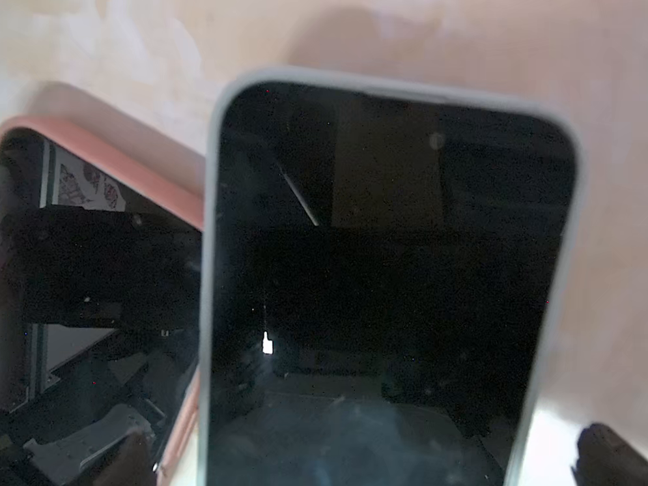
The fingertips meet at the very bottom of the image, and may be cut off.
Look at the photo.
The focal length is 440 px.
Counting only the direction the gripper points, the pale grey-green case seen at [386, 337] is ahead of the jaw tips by 0.4in.
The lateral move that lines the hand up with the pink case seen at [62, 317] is 3.1in left.
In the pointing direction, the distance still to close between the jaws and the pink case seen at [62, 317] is 1.2in.
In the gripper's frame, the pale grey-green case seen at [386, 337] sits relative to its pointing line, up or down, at 0.8in up.
